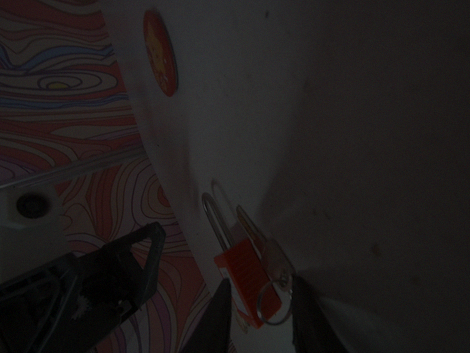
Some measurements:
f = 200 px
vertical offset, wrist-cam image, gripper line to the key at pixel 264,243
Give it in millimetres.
8 up
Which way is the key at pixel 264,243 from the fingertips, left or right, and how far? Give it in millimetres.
4 right
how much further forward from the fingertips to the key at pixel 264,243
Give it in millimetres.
19
